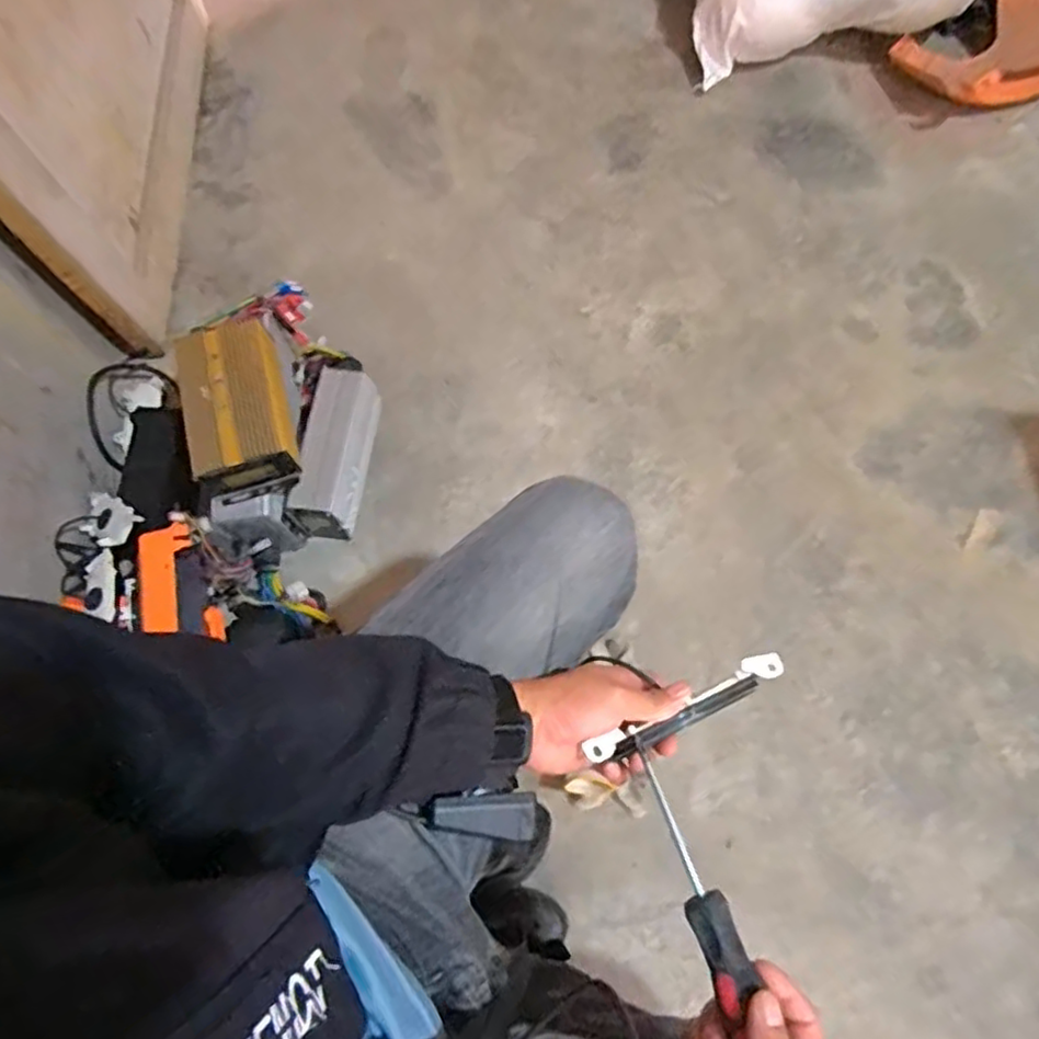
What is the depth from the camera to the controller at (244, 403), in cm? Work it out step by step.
Opposite edges: (224, 319), (251, 485)
Physical size parallel to the image plane: about 22.9 cm
Size in pixels = sqrt((251 - 224)^2 + (485 - 319)^2) = 168 px
Focal length: about 690 px
Depth = focal length * physical size / size in pixels = 690 * 22.9 / 168 = 94.1 cm
